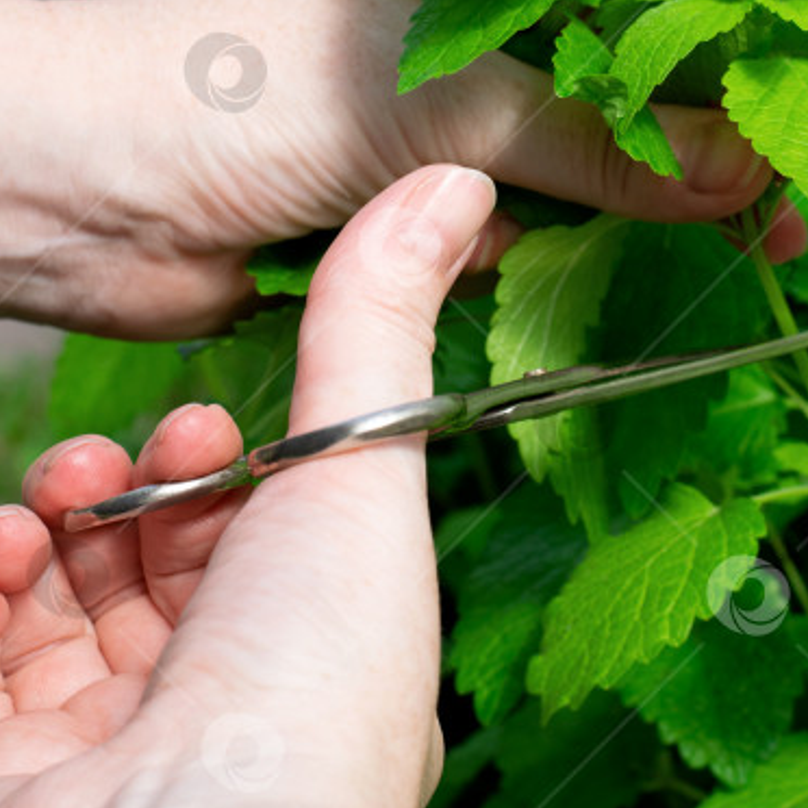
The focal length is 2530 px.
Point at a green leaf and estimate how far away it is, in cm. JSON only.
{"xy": [554, 339], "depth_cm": 43.3}
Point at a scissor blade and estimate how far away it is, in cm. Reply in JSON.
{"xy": [646, 372], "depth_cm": 41.4}
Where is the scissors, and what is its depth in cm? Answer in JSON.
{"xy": [474, 411], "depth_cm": 40.0}
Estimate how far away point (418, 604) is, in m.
0.388
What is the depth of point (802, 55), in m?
0.411
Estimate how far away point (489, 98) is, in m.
0.448
